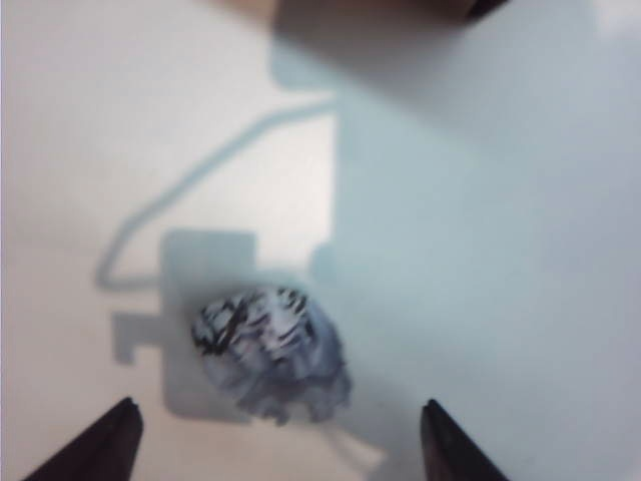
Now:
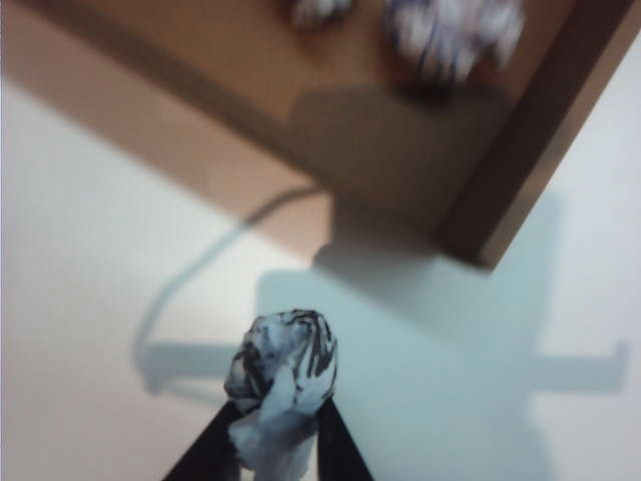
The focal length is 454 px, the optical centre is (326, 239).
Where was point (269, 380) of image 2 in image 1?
moved
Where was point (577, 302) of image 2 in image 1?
out of view
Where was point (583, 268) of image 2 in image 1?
out of view
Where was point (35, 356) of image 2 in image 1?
out of view
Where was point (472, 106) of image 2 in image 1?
out of view
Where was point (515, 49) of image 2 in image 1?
out of view
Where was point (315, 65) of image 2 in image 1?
out of view
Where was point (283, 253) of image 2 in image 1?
[246, 37]
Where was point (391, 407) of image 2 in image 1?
[389, 248]
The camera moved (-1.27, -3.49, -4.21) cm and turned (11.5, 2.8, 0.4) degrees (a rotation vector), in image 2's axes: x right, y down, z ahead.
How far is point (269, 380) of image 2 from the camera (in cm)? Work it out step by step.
Match in image 1: it moved, so can't triangulate
Estimated depth ≈ 9.3 cm
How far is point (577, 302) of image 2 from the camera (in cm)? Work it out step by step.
Match in image 1: out of view, so can't triangulate
Estimated depth ≈ 17.1 cm
